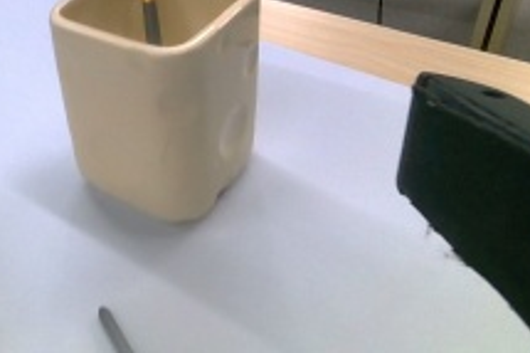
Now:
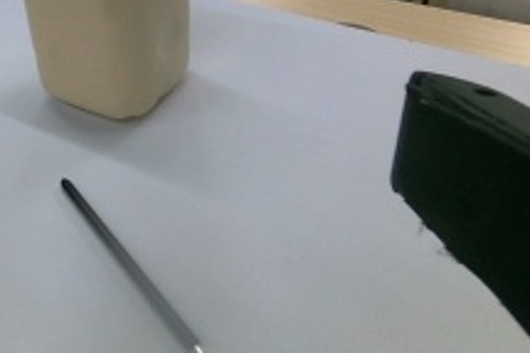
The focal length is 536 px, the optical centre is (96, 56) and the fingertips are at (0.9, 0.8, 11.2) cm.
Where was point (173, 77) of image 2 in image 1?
[235, 168]
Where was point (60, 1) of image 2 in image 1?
[103, 89]
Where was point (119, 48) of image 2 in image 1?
[174, 149]
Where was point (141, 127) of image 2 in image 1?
[196, 232]
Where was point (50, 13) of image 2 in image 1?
[90, 100]
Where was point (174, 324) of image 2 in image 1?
out of view
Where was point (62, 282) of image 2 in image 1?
out of view
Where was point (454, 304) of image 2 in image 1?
out of view
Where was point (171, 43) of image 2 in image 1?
[235, 135]
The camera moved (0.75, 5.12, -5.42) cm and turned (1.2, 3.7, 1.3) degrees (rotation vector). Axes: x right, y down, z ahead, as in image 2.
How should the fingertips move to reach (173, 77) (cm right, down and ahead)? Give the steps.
In image 1: (235, 168)
Lens distortion: small
With the camera's turn undone = (235, 168) rotated by (-1.2, -3.7, -1.3) degrees = (202, 175)
Parallax in y = 175 - 77 = 98 px
Pixels from centre = 175 - 56 = 119 px
Depth = (focal length * move down - pixels from centre * move ahead) / parallax = (536 * 5.12 - 119 * (-5.42)) / 98 = (2744.32 - (-644.98)) / 98 = 3389.3 / 98 = 34.6 cm
Right of the camera = (x - centre x) * depth / focal length = (173 - 96) * 34.6 / 536 = 5.0 cm
Down from the camera = (y - centre y) * depth / focal length = (77 - 56) * 34.6 / 536 = 1.4 cm
From the fingertips = (right, down, depth) - fingertips = (5.0, 1.4, 34.6) - (0.9, 0.8, 11.2) = (4.1, 0.6, 23.4) cm
Would the fingertips close on that exact spot? no
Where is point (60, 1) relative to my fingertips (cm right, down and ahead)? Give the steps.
In image 1: (103, 89)
Lens distortion: small
With the camera's turn undone = (103, 89) rotated by (-1.2, -3.7, -1.3) degrees = (69, 101)
Parallax in y = 101 - 1 = 100 px
Pixels from centre = 101 - 56 = 45 px
Depth = (focal length * move down - pixels from centre * move ahead) / parallax = (536 * 5.12 - 45 * (-5.42)) / 100 = (2744.32 - (-243.9)) / 100 = 2988.22 / 100 = 29.9 cm
Right of the camera = (x - centre x) * depth / focal length = (60 - 96) * 29.9 / 536 = -2.0 cm
Down from the camera = (y - centre y) * depth / focal length = (1 - 56) * 29.9 / 536 = -3.1 cm
From the fingertips = (right, down, depth) - fingertips = (-2.0, -3.1, 29.9) - (0.9, 0.8, 11.2) = (-2.9, -3.9, 18.7) cm
Would the fingertips close on that exact spot? no
